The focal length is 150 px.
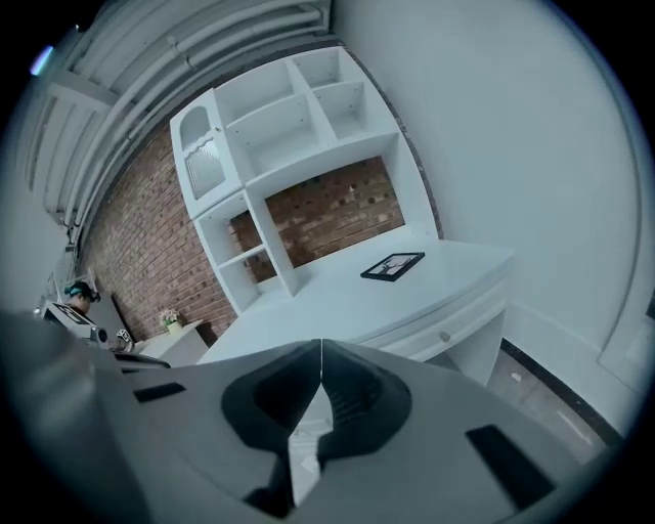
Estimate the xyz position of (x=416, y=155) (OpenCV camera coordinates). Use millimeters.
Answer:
(547, -661, 730)

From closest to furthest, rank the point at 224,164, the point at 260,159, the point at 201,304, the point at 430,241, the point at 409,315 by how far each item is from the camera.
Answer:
1. the point at 409,315
2. the point at 224,164
3. the point at 430,241
4. the point at 260,159
5. the point at 201,304

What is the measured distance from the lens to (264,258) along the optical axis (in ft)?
3.03

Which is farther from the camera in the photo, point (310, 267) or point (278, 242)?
point (310, 267)

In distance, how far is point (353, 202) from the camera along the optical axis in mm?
864

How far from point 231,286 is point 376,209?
89.4cm

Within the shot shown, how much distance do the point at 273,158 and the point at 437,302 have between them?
952 millimetres

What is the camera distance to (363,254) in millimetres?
835

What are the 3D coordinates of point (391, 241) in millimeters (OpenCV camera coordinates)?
(373, -136, 818)

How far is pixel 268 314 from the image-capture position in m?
0.56

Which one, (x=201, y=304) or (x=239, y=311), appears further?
(x=201, y=304)

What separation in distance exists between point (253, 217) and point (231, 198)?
0.13 m

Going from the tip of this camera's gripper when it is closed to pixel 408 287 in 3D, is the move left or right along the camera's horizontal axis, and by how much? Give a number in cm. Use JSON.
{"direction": "right", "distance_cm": 22.8}

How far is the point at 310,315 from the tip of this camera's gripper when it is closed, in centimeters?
35.1

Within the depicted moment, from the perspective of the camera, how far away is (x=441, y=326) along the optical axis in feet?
0.93

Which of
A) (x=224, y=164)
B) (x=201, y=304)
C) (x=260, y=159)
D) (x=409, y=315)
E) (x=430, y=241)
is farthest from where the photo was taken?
(x=201, y=304)

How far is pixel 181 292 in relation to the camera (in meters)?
0.96

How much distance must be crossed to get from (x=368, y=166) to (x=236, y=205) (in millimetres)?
766

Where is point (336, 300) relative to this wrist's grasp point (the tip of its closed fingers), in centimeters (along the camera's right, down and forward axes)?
(4.3, 5.7, 36.8)

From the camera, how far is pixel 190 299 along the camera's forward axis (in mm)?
974

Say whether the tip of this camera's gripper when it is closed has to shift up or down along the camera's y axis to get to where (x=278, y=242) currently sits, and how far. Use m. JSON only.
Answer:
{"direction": "up", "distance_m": 0.170}

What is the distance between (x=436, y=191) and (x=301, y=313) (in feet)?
3.06

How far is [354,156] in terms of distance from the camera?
651 millimetres

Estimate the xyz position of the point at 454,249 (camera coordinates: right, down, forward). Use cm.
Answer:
(45.9, -5.7, 44.9)

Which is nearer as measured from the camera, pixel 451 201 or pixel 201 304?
pixel 451 201

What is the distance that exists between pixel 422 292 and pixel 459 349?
0.71m

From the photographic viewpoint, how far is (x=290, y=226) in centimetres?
88.5
